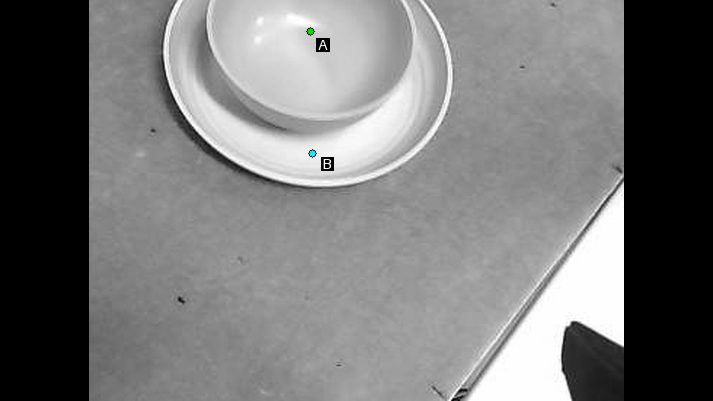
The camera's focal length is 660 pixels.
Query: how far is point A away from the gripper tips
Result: 404 millimetres
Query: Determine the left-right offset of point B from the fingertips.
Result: left 7 millimetres
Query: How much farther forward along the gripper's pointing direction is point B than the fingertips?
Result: 316 millimetres
